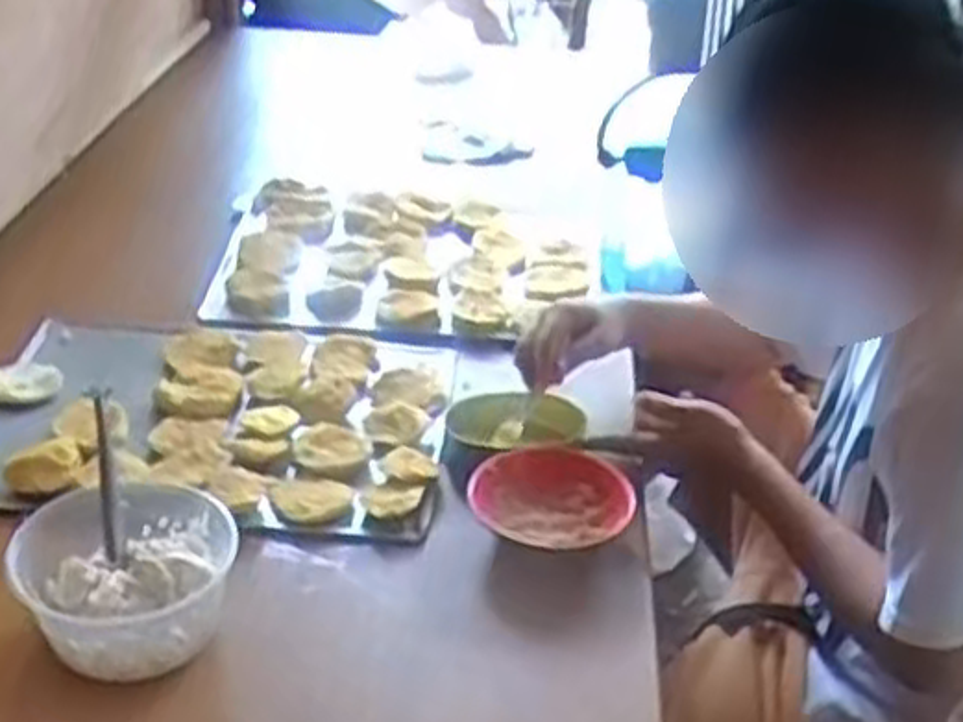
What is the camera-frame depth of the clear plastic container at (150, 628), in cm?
101.7
